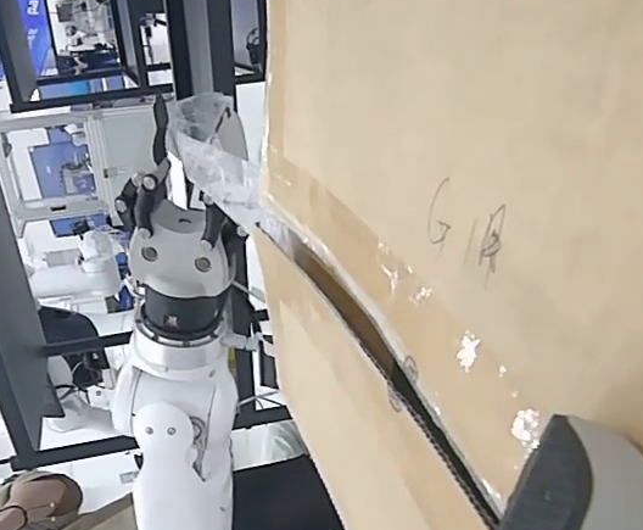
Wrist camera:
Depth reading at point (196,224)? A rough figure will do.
431 millimetres

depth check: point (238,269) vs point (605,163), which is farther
point (238,269)

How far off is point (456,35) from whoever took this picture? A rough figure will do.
134 millimetres

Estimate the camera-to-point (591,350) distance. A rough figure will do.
103 millimetres

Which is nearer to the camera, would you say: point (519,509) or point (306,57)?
point (519,509)

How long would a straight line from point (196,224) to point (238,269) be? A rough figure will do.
49 millimetres

